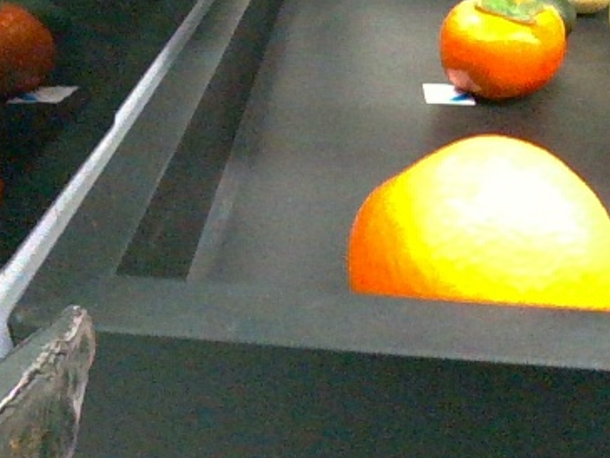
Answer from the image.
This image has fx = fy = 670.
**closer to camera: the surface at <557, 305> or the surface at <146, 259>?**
the surface at <557, 305>

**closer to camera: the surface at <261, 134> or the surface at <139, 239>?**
the surface at <139, 239>

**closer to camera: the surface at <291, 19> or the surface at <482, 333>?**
the surface at <482, 333>

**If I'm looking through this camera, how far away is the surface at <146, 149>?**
25.0 centimetres

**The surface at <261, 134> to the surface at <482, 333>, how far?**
28.3 centimetres

